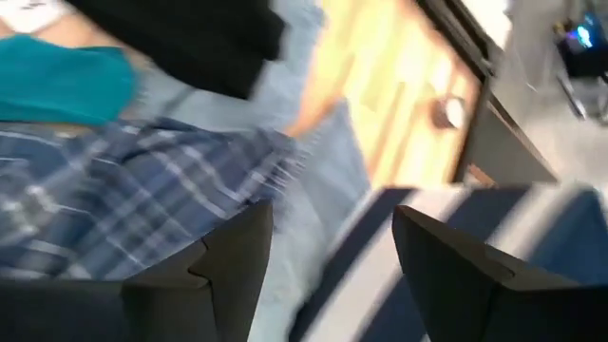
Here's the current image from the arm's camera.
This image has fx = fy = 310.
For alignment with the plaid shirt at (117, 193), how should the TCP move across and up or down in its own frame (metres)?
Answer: left 0.140 m, down 0.034 m
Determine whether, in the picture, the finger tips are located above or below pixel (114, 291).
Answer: above
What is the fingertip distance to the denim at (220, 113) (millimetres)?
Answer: 258 mm
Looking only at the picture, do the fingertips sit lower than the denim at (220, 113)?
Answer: yes
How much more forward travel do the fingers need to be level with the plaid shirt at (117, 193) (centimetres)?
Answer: 10.1 cm
